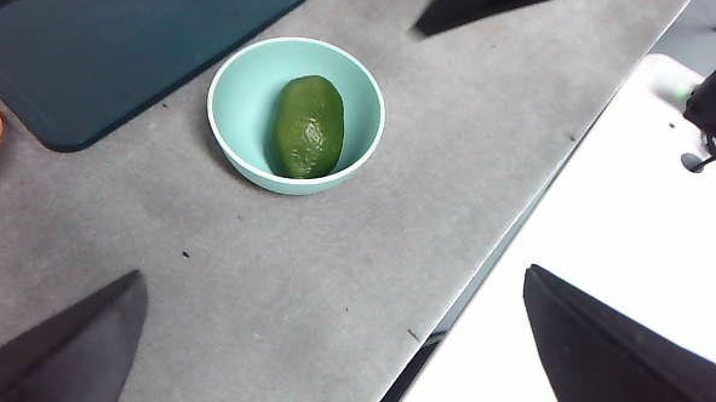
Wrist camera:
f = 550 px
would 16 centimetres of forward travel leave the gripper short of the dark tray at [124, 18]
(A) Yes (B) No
A
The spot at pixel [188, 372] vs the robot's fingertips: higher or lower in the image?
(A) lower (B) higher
A
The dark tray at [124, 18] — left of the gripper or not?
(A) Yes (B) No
A
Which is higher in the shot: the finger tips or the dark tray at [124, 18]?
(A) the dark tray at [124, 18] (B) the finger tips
A
